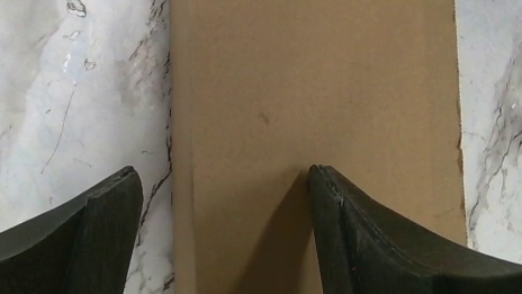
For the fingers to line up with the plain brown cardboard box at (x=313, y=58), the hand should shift 3.1 cm right.
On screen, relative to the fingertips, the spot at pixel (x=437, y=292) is lower.
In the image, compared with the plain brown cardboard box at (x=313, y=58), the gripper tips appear lower.
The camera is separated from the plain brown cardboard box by 15.4 cm.
